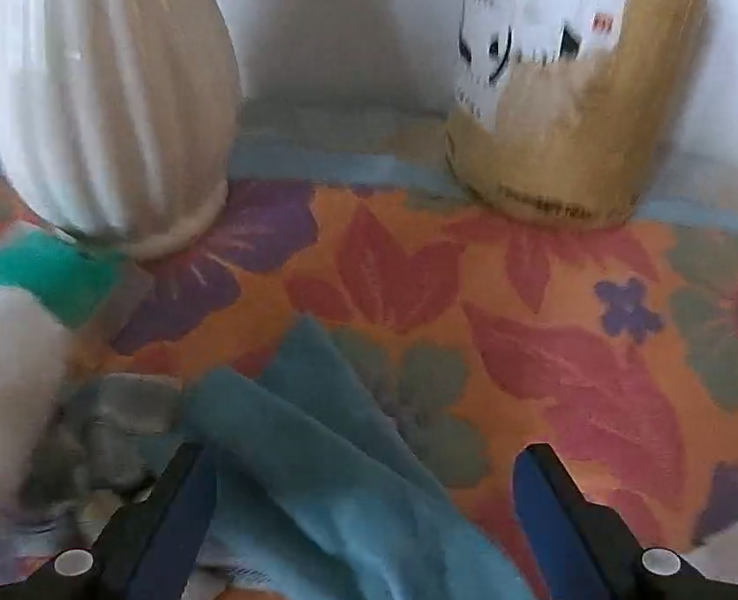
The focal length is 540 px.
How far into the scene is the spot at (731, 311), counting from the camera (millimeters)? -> 191 millimeters
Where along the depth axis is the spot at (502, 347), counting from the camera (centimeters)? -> 17.6 centimeters
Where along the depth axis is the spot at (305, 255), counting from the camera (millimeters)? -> 195 millimeters
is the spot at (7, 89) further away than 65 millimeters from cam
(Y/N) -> Y
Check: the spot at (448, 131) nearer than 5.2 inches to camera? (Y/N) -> N
